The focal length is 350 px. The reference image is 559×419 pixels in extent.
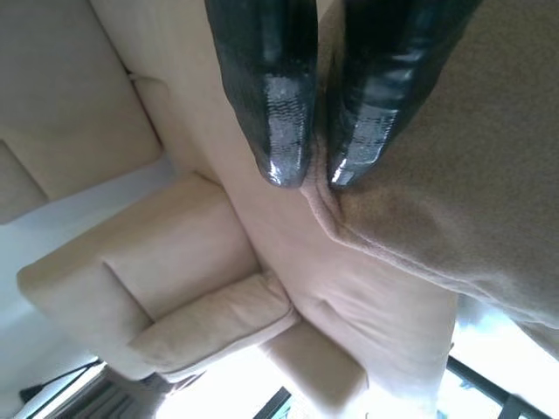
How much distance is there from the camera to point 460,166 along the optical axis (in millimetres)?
96

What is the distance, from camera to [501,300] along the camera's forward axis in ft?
0.385

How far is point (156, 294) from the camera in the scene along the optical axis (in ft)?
3.237

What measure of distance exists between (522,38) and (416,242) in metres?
0.058

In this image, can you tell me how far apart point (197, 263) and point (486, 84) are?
3.124 ft

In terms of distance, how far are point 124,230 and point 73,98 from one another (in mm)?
393

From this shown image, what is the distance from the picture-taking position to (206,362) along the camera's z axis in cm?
104.1

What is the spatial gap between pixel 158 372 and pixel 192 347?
0.478ft

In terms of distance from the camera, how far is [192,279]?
3.276 feet

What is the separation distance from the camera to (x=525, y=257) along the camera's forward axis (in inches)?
4.15

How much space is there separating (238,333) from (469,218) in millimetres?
1004

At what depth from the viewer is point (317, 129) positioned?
0.080 m

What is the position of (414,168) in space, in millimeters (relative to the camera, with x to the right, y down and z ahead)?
(38, -13, 98)

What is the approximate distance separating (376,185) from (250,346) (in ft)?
3.483

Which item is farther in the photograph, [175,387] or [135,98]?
[175,387]

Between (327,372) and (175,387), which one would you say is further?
(175,387)

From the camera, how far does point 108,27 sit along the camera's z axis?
893mm

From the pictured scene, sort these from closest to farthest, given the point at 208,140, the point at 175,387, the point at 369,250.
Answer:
the point at 369,250
the point at 208,140
the point at 175,387

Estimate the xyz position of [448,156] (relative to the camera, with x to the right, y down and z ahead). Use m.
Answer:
(0.046, -0.015, 0.096)

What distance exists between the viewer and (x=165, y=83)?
2.740 ft

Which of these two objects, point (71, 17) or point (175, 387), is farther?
point (175, 387)

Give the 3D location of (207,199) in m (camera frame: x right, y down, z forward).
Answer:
(-0.193, -0.036, 0.931)

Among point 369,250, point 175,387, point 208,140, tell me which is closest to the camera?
point 369,250
